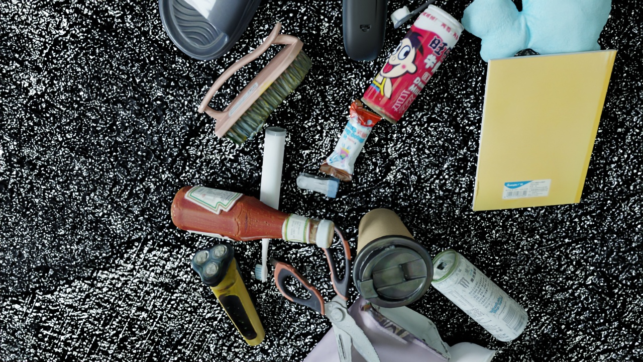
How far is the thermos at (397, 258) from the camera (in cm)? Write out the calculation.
Opposite edges: (388, 209), (388, 308)
Physical size parallel to the image plane ~ 12.3 cm
Size in pixels = 308 - 209 = 99 px
Focal length ~ 460 px
Depth = focal length * physical size / size in pixels = 460 * 12.3 / 99 = 57.2 cm
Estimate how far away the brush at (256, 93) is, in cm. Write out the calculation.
Opposite edges: (299, 39), (215, 135)
Physical size parallel to the image plane ~ 15.1 cm
Size in pixels = sqrt((299 - 215)**2 + (135 - 39)**2) = 128 px
Depth = focal length * physical size / size in pixels = 460 * 15.1 / 128 = 54.3 cm
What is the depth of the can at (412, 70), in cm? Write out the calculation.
Opposite edges: (448, 13), (377, 113)
Physical size parallel to the image plane ~ 14.5 cm
Size in pixels = sqrt((448 - 377)**2 + (113 - 13)**2) = 123 px
Depth = focal length * physical size / size in pixels = 460 * 14.5 / 123 = 54.2 cm
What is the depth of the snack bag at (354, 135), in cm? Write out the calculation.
Opposite edges: (367, 109), (333, 176)
Physical size parallel to the image plane ~ 9.5 cm
Size in pixels = sqrt((367 - 333)**2 + (176 - 109)**2) = 75 px
Depth = focal length * physical size / size in pixels = 460 * 9.5 / 75 = 58.3 cm
